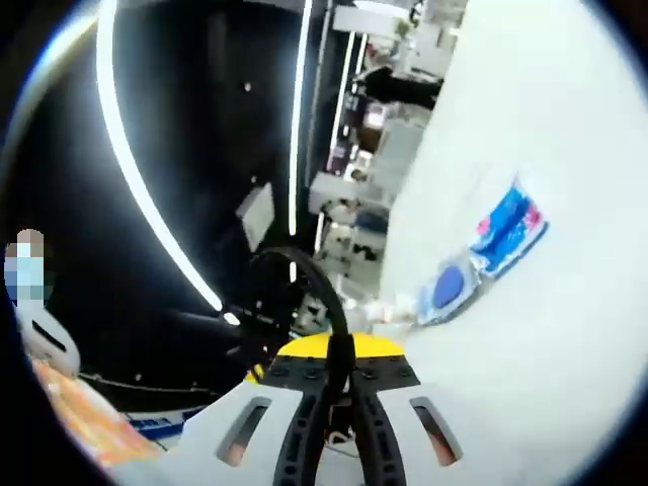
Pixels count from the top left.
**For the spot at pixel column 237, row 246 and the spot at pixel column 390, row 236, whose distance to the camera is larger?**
spot at pixel column 237, row 246

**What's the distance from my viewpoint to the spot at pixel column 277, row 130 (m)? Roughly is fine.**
3.4

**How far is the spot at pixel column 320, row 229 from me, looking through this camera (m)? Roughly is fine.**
5.4

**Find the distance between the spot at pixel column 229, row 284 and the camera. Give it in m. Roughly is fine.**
3.5

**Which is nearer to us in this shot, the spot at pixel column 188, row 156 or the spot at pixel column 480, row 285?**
spot at pixel column 480, row 285

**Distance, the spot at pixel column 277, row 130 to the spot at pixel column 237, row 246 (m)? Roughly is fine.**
2.2

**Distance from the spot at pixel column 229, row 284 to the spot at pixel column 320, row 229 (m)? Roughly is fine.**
2.7

